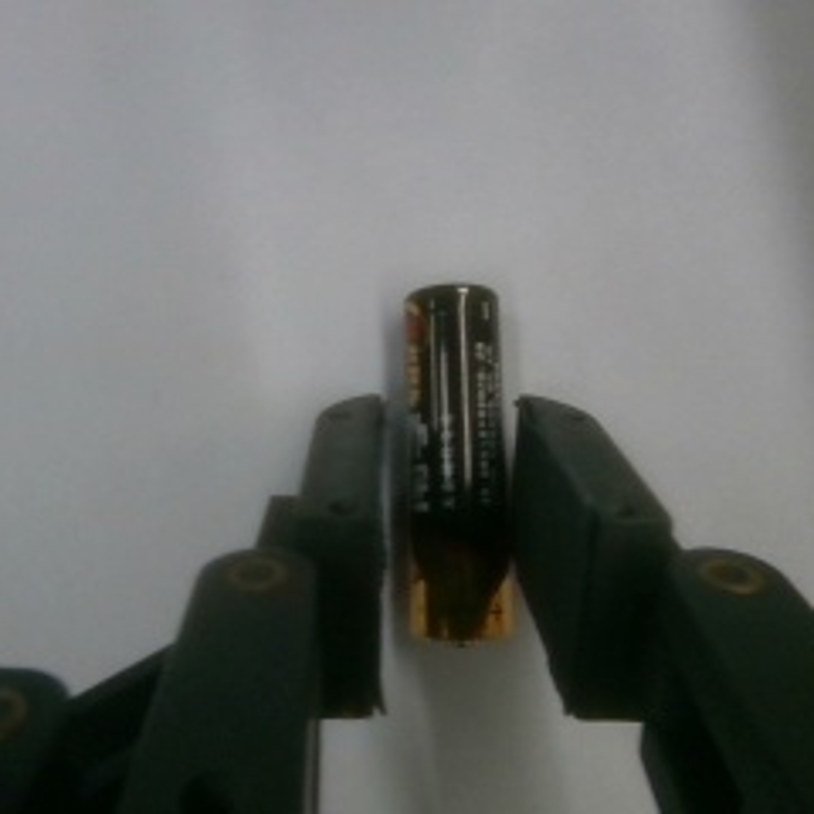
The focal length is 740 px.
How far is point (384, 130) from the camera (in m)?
0.120
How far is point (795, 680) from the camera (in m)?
0.052
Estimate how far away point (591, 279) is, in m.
0.117
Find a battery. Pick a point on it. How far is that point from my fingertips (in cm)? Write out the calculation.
Where the fingertips would meet: pixel (440, 450), depth ≈ 11.2 cm
Battery: pixel (452, 462), depth ≈ 9.6 cm
Ahead = object depth - fingertip depth = 9.6 - 11.2 = -1.6 cm
Right of the fingertips ≈ 0.0 cm
Down from the fingertips ≈ 0.1 cm
Straight-line distance = √(ahead² + right² + down²) = √((-1.6)² + 0.0² + 0.1²) = 1.6 cm
